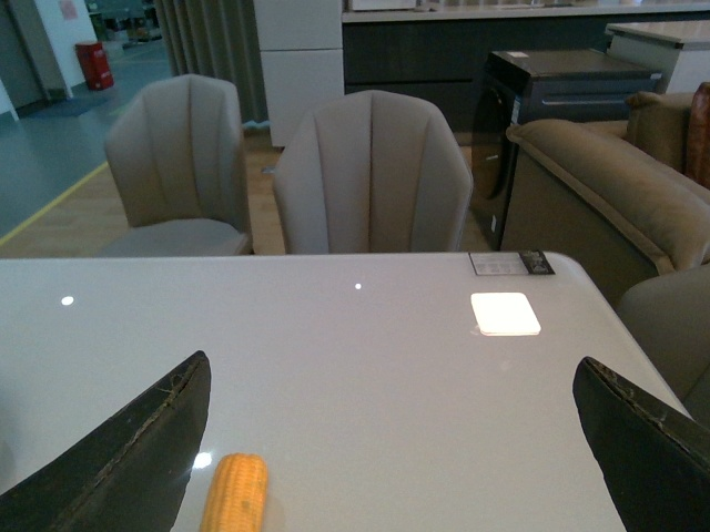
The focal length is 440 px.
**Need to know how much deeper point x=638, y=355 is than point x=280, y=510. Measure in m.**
0.193 m

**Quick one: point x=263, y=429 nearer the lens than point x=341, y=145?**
yep

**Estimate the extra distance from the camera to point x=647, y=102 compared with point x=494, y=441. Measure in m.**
0.955 m

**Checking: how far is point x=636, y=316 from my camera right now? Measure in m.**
0.690 m

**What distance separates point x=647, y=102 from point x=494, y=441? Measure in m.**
1.460 m

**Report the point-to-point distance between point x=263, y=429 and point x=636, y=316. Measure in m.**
0.588 m

